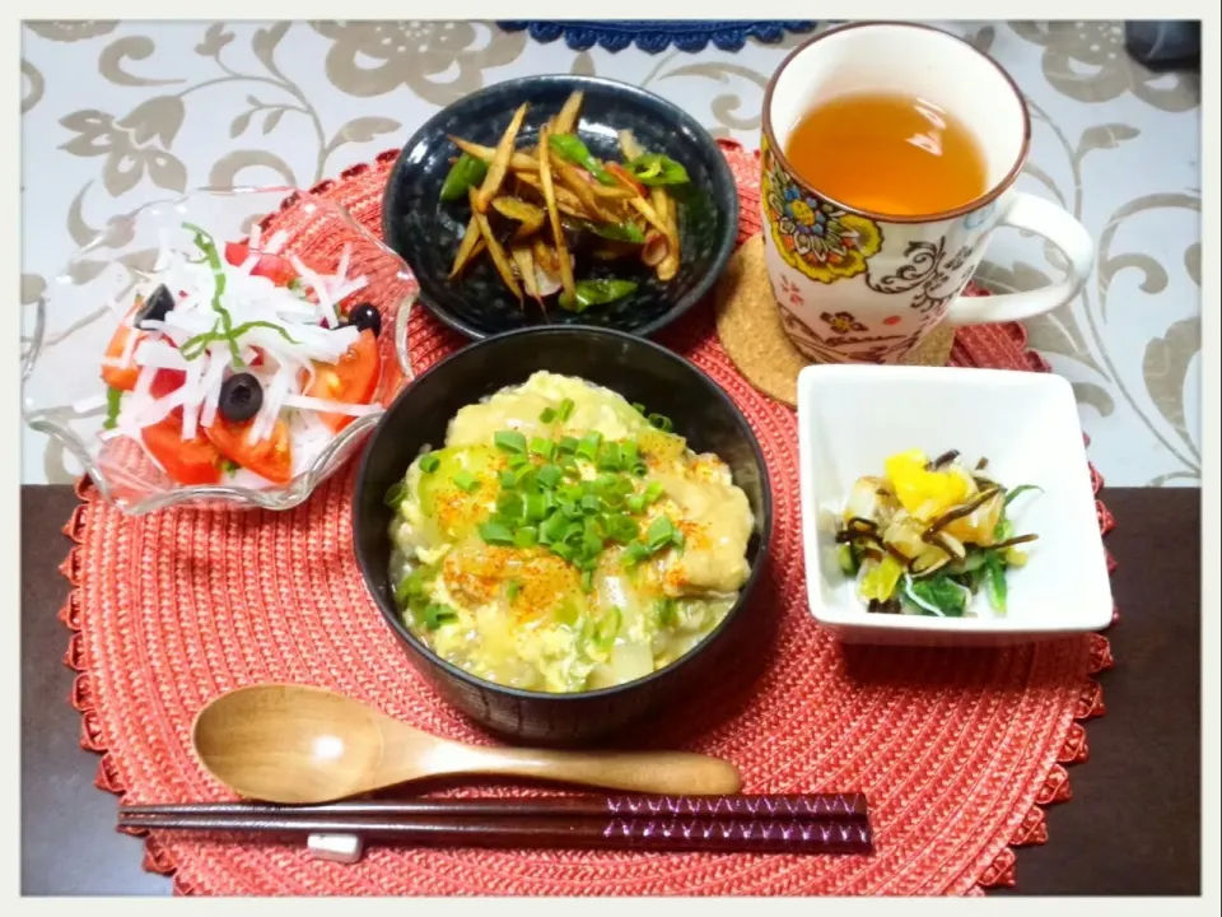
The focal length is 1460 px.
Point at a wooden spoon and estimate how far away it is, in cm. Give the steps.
Pixel: (399, 753)
Endpoints: (192, 738), (738, 780)
Span in pixels = √((738 - 192)² + (780 - 738)²) = 548 px
Physical span ≈ 16.8 cm
Depth = focal length · physical span / span in pixels = 1460 · 16.8 / 548 = 44.8 cm
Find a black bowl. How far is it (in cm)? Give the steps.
Pixel: (635, 385)
Endpoints: (555, 327), (570, 744)
Span in pixels = √((570 - 555)² + (744 - 327)²) = 417 px
Physical span ≈ 13.4 cm
Depth = focal length · physical span / span in pixels = 1460 · 13.4 / 417 = 46.9 cm
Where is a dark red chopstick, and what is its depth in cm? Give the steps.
Pixel: (547, 833)
Endpoints: (120, 823), (868, 838)
Span in pixels = √((868 - 120)² + (838 - 823)²) = 748 px
Physical span ≈ 22.6 cm
Depth = focal length · physical span / span in pixels = 1460 · 22.6 / 748 = 44.1 cm
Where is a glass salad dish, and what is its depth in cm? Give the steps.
Pixel: (220, 348)
Endpoints: (22, 409), (415, 287)
Span in pixels = √((415 - 22)² + (409 - 287)²) = 412 px
Physical span ≈ 14.0 cm
Depth = focal length · physical span / span in pixels = 1460 · 14.0 / 412 = 49.6 cm
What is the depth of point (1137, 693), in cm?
46.7
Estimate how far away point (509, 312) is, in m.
0.532
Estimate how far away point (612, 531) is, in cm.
44.8
